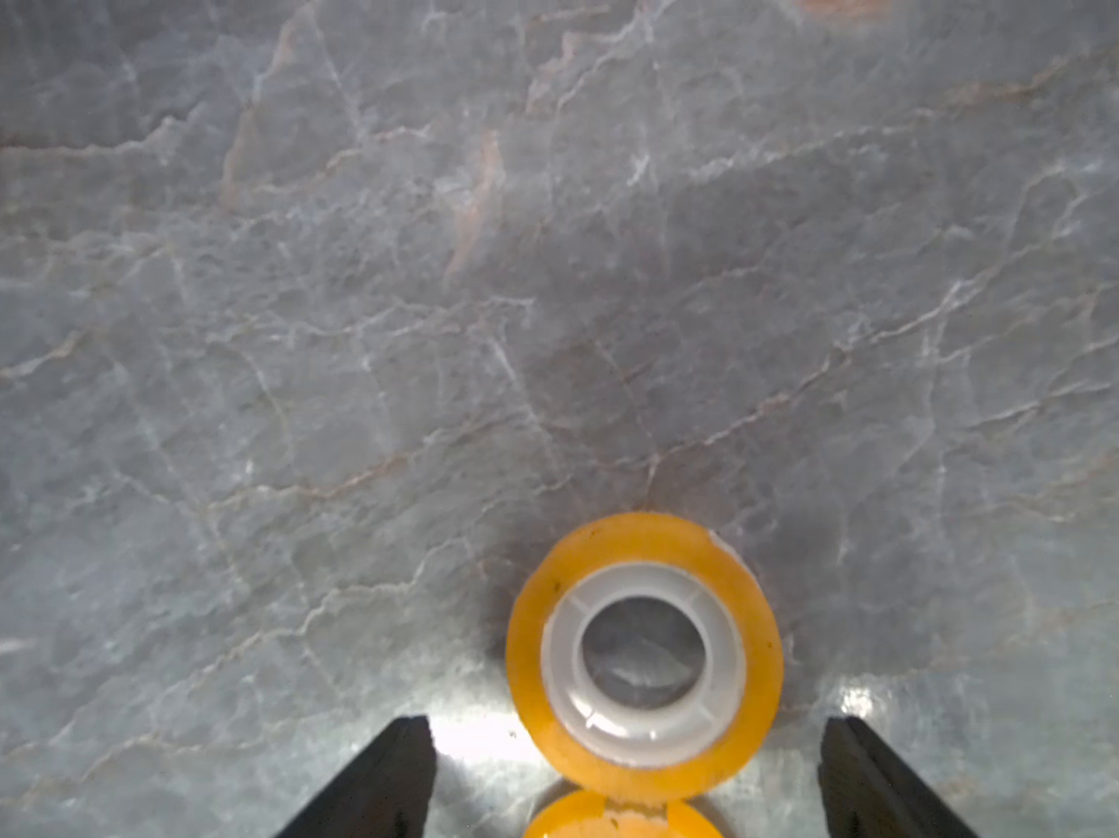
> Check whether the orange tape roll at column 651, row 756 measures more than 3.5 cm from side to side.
Yes
